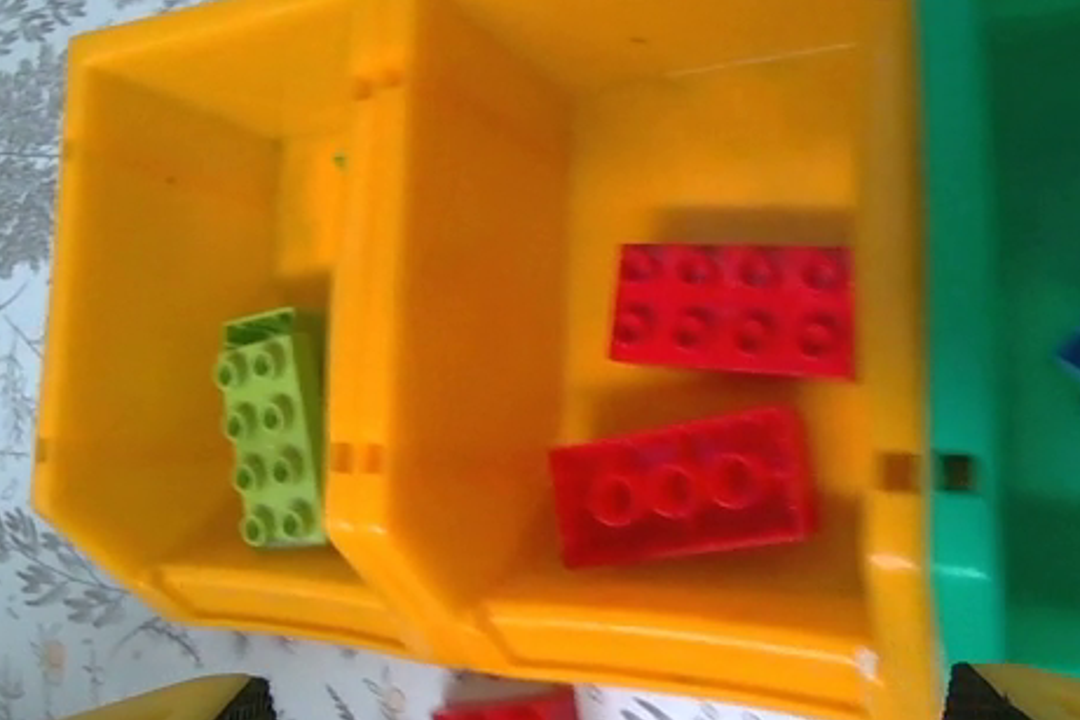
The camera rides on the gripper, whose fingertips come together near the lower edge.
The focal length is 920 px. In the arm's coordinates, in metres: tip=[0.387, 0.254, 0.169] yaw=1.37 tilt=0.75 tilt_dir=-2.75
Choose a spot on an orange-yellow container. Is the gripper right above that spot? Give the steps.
Orange-yellow container: at (657, 57)
Going straight down, the gripper lands at: (859, 605)
Error right in the image ≈ -0.049 m
Error up in the image ≈ 0.145 m
Image right, in the arm's axes = (cos(yaw), sin(yaw)) = (cos(1.37), sin(1.37)) = (0.199, 0.980)
Image up, in the arm's axes = (-sin(yaw), cos(yaw)) = (-0.980, 0.199)
Move = error right × image right + error up × image up = -0.049 × (0.199, 0.980) + 0.145 × (-0.980, 0.199) = (-0.152, -0.019) m
Goal = tip + move = (0.387, 0.254) + (-0.152, -0.019) = (0.235, 0.235) m
Distance to move = √((-0.152)² + (-0.019)²) = 0.153 m
Lined up (within 0.02 m)? 0.153 ≥ 0.02, so no
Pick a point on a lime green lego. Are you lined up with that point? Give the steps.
Lime green lego: at (268, 374)
Going straight down, the gripper lands at: (859, 605)
Error right in the image ≈ -0.168 m
Error up in the image ≈ 0.063 m
Image right, in the arm's axes = (cos(yaw), sin(yaw)) = (cos(1.37), sin(1.37)) = (0.199, 0.980)
Image up, in the arm's axes = (-sin(yaw), cos(yaw)) = (-0.980, 0.199)
Move = error right × image right + error up × image up = -0.168 × (0.199, 0.980) + 0.063 × (-0.980, 0.199) = (-0.095, -0.152) m
Goal = tip + move = (0.387, 0.254) + (-0.095, -0.152) = (0.292, 0.102) m
Distance to move = √((-0.095)² + (-0.152)²) = 0.179 m
Lined up (within 0.02 m)? 0.179 ≥ 0.02, so no
